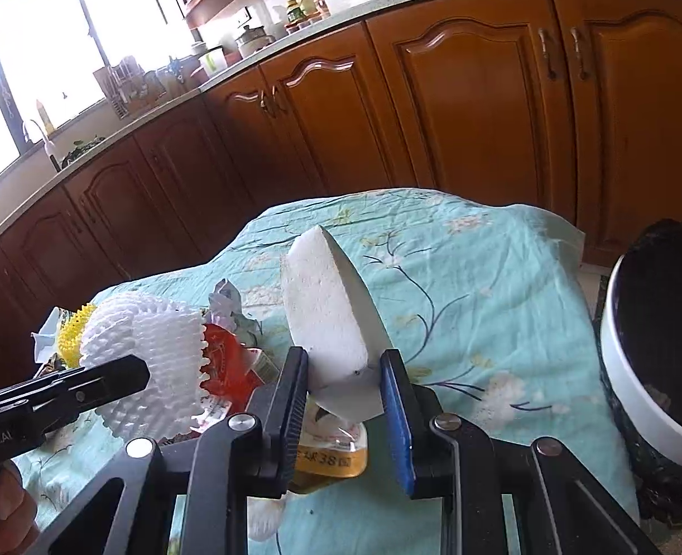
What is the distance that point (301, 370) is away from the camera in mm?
108

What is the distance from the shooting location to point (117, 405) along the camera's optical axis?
0.436 feet

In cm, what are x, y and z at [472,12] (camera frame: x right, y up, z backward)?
(27.6, 55.0, -51.9)

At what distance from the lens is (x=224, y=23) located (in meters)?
1.586

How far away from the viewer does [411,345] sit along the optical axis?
0.847ft

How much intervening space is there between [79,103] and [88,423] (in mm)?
1795

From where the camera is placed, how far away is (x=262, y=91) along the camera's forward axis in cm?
106.5

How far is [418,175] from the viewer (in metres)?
0.935

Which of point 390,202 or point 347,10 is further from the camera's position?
point 347,10

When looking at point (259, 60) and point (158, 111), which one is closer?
point (259, 60)

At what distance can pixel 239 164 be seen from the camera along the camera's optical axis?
4.738ft

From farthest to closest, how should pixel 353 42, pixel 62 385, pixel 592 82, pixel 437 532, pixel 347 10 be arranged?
1. pixel 353 42
2. pixel 347 10
3. pixel 592 82
4. pixel 437 532
5. pixel 62 385

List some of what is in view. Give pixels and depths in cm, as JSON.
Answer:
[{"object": "yellow label", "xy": [333, 460], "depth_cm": 15.0}, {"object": "white foam block", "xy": [327, 309], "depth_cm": 13.1}]

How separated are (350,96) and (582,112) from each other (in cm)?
61.9

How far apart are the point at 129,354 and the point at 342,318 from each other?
10.5 centimetres

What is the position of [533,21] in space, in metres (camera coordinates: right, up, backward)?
(0.381, 0.501, -0.457)

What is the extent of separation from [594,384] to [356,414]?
0.160 m

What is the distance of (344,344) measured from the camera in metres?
0.118
